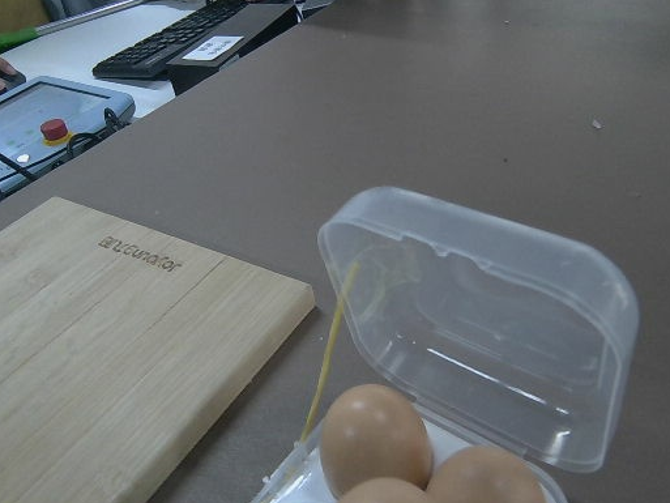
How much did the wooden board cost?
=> The photo can't show what the wooden board cost.
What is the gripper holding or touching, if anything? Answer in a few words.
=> Can't tell, no gripper visible
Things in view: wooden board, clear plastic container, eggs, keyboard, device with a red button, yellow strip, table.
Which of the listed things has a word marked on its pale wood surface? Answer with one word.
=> Board
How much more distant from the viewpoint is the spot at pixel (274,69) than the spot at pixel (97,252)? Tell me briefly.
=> Close to 23.8 cm.
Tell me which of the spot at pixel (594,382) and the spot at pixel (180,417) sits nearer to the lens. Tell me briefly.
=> The nearer one is the spot at pixel (594,382).
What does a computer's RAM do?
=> RAM temporarily holds the data and programs the computer is using so they can be accessed quickly.
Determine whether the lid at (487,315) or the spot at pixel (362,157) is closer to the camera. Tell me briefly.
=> Closer: the lid at (487,315)
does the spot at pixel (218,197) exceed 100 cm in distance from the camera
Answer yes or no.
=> no
